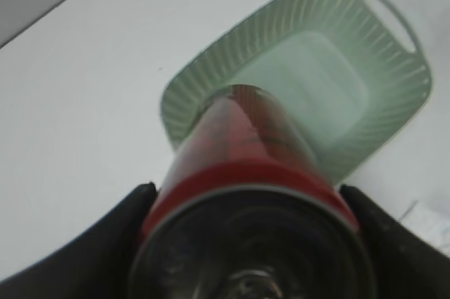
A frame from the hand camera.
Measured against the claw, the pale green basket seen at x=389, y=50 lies right.
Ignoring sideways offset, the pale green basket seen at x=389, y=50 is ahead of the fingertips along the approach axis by 26.8 centimetres.
